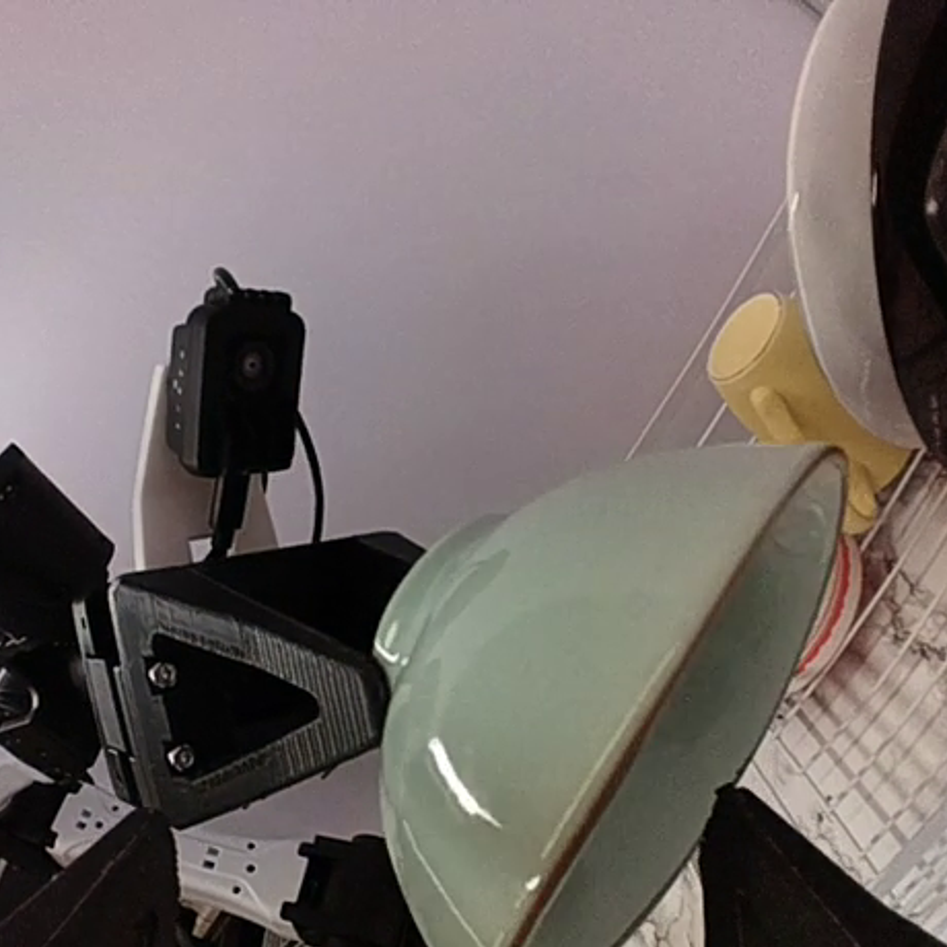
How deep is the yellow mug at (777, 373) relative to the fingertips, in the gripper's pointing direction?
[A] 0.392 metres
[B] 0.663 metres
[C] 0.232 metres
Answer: C
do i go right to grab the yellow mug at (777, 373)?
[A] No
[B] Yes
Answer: B
